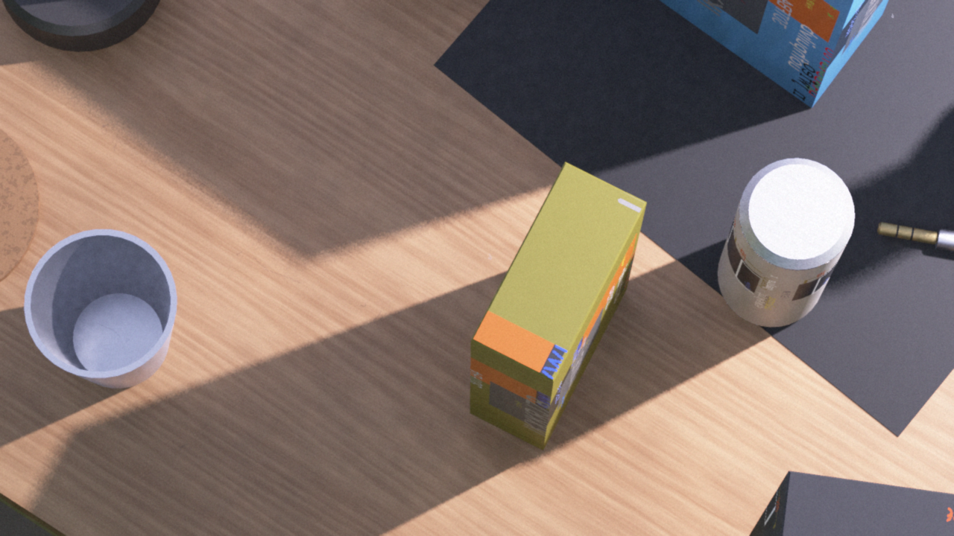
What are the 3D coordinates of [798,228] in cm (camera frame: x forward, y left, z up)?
(145.5, -14.7, 1.8)

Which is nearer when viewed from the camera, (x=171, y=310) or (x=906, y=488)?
(x=906, y=488)

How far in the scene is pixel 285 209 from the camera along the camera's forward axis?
159.5 cm

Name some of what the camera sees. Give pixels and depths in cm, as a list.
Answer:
- can (785,241): 145.4 cm
- cup (102,307): 157.9 cm

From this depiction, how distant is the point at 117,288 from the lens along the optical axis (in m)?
1.574

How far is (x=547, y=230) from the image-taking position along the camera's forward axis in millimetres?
1410

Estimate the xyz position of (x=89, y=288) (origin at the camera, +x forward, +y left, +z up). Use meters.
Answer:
(1.564, 0.191, -0.010)

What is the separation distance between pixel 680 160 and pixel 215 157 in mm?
234

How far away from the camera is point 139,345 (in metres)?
1.575

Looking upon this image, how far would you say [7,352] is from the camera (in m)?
1.578

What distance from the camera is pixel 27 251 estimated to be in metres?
1.589

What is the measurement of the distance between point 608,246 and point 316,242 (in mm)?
230

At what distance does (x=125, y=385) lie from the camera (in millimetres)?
1558

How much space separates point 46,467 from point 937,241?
456 millimetres

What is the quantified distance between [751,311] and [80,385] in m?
0.334

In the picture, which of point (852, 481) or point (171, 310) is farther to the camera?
point (171, 310)

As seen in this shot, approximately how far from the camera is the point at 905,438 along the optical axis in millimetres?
1570
